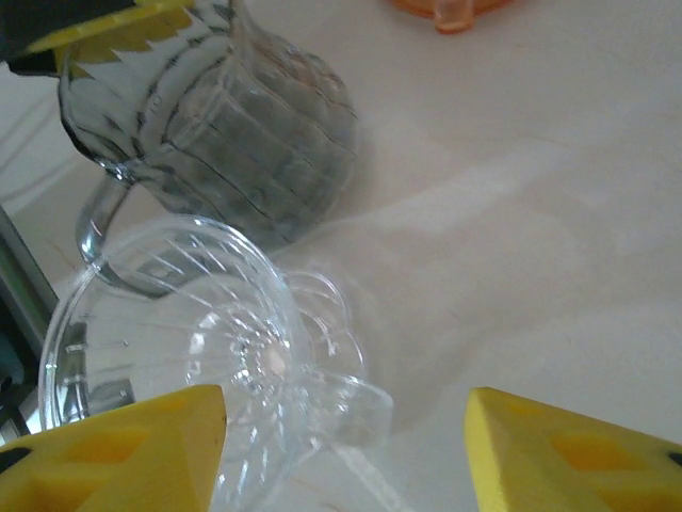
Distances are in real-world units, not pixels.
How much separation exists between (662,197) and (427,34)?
0.431ft

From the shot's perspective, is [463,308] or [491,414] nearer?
[491,414]

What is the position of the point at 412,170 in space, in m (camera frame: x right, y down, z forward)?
(0.036, -0.042, 0.204)

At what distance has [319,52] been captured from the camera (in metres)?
0.232

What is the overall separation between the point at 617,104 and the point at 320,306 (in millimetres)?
160

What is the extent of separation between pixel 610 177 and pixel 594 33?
0.068 metres

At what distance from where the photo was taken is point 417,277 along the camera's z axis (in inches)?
7.66

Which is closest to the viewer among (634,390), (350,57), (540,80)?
(634,390)

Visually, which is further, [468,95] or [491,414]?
[468,95]

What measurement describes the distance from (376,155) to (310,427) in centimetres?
13.7

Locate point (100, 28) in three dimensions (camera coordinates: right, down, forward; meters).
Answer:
(-0.066, -0.063, 0.115)

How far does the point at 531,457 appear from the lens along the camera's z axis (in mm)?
63

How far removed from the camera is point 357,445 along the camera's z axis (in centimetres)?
19.1

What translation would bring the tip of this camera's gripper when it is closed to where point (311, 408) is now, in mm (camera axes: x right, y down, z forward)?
(-15, 40, 108)

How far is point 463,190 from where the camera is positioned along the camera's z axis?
194 mm

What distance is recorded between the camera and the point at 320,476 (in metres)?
0.194

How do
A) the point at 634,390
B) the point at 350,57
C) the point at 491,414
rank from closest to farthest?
1. the point at 491,414
2. the point at 634,390
3. the point at 350,57

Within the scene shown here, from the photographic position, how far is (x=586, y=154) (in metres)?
0.179

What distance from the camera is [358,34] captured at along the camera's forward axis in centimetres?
22.6

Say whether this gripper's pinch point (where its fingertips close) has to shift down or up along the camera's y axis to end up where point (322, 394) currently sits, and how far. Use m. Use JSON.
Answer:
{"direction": "down", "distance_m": 0.032}

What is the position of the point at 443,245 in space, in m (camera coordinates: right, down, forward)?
(0.048, -0.005, 0.193)

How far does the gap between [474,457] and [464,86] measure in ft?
0.563

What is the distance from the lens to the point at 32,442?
66 millimetres

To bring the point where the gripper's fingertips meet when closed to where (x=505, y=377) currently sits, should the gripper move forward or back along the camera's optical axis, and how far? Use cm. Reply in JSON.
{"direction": "forward", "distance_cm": 8.2}

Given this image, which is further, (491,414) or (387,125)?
(387,125)

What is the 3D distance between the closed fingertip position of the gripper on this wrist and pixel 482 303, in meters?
0.109

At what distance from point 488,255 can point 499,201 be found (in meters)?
0.025
